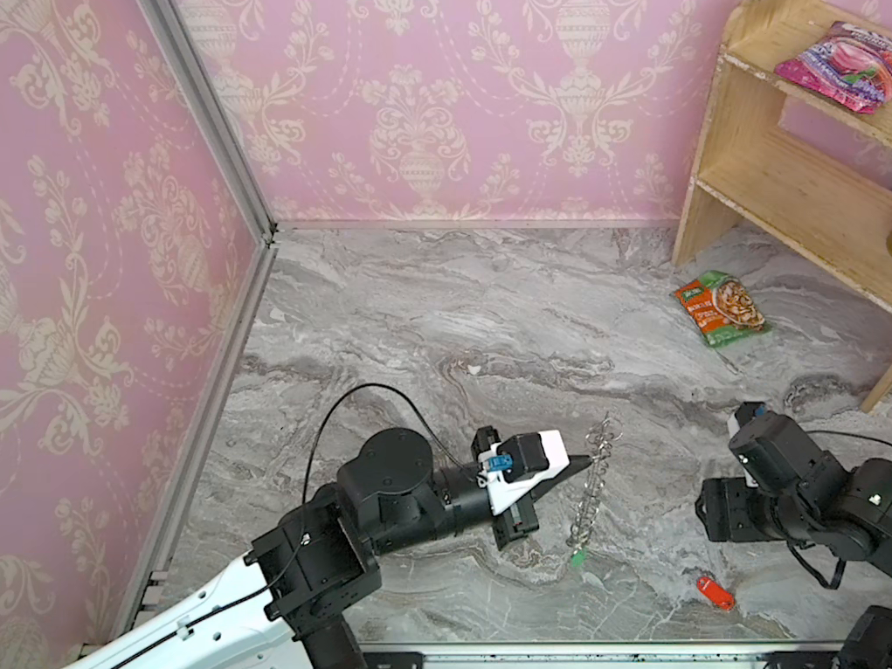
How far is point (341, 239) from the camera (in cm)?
121.7
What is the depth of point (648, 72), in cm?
103.2
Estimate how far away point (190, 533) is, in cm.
86.9
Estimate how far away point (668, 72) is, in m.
1.020
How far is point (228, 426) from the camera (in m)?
0.973
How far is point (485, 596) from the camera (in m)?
0.815
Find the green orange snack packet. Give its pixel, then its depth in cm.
(718, 306), 110.3 cm
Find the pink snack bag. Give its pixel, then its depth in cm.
(860, 69), 76.1 cm
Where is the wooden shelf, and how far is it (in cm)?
(887, 171), 117.5 cm
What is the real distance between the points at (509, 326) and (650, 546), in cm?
41.1
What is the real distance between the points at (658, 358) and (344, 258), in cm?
59.2
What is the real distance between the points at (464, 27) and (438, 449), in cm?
70.1
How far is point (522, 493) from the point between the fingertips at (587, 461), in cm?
11.0
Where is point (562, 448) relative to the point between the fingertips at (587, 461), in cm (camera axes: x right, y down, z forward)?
-2.8, -3.8, -10.1
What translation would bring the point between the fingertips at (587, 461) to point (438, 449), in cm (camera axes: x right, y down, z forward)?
-12.4, -4.2, -12.0
